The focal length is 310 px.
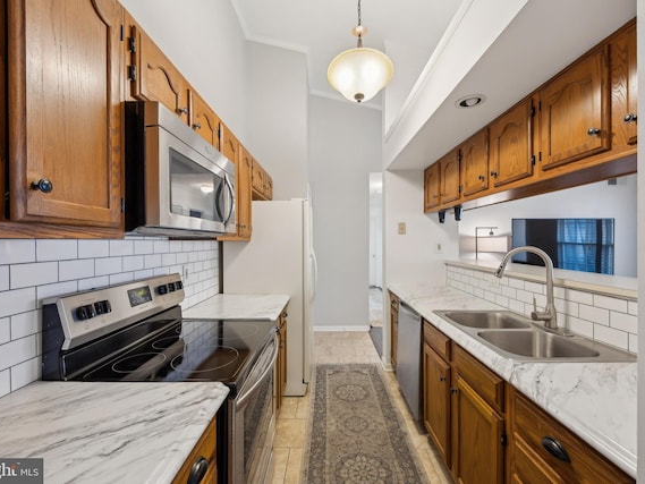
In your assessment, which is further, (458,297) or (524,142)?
(458,297)

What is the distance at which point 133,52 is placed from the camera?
3.24ft

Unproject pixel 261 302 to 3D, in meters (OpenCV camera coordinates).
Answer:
(-0.46, 0.45, 2.32)

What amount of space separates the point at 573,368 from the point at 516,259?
3.34 m

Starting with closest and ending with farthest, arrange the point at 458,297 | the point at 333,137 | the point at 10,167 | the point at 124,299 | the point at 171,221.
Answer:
the point at 10,167 < the point at 171,221 < the point at 124,299 < the point at 458,297 < the point at 333,137

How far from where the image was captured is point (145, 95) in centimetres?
104

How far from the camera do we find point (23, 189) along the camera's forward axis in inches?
24.3

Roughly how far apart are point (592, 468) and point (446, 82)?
1.61 metres

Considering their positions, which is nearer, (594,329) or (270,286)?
(594,329)

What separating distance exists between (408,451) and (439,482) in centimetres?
26

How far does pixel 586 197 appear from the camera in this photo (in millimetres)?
4383

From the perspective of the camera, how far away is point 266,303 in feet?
7.49

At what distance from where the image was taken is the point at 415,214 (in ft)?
10.5

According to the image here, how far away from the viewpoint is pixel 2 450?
65 cm

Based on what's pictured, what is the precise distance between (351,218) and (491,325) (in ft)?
8.82

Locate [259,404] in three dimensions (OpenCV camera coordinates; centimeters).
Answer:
(-27, 70, 134)

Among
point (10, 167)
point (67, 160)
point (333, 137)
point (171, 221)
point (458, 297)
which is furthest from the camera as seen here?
point (333, 137)

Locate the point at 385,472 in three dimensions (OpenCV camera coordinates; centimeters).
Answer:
(36, 131, 175)

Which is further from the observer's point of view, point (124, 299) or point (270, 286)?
point (270, 286)

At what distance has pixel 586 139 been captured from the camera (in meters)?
1.21

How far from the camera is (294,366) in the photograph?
260 cm

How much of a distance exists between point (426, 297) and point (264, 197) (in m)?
1.75

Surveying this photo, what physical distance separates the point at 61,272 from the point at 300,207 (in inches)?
68.5
